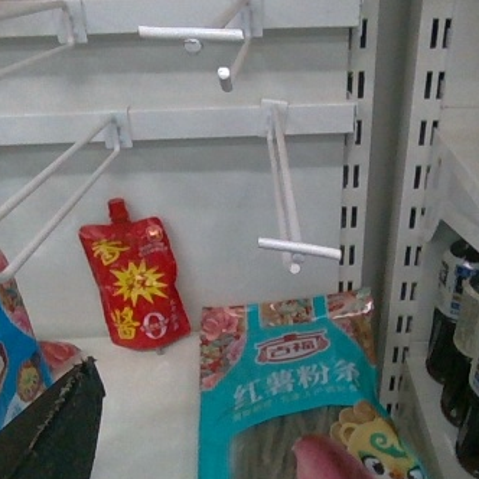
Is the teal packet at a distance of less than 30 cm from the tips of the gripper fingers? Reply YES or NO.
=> NO.
